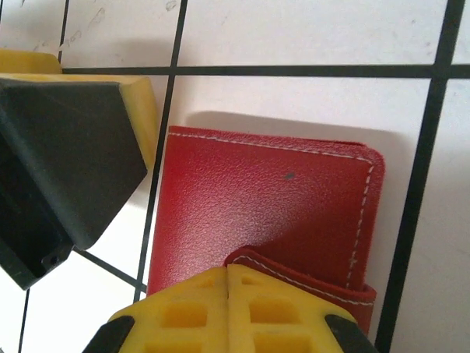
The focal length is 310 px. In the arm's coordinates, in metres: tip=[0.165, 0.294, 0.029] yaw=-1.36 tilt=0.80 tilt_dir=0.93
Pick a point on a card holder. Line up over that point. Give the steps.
Card holder: pixel (268, 206)
Going straight down, the gripper lands at: (260, 270)
Gap right in the picture ≈ 0.010 m
Gap up in the picture ≈ 0.022 m
Picture right, in the arm's axes = (cos(yaw), sin(yaw)) = (cos(-1.36), sin(-1.36)) = (0.209, -0.978)
Picture up, in the arm's axes = (-sin(yaw), cos(yaw)) = (0.978, 0.209)
Move = gap right × picture right + gap up × picture up = 0.010 × (0.209, -0.978) + 0.022 × (0.978, 0.209) = (0.024, -0.005) m
Goal = tip + move = (0.165, 0.294) + (0.024, -0.005) = (0.189, 0.289) m
Length of the move = √(0.024² + (-0.005)²) = 0.025 m
Already lined up (within 0.02 m)? 0.025 ≥ 0.02, so no
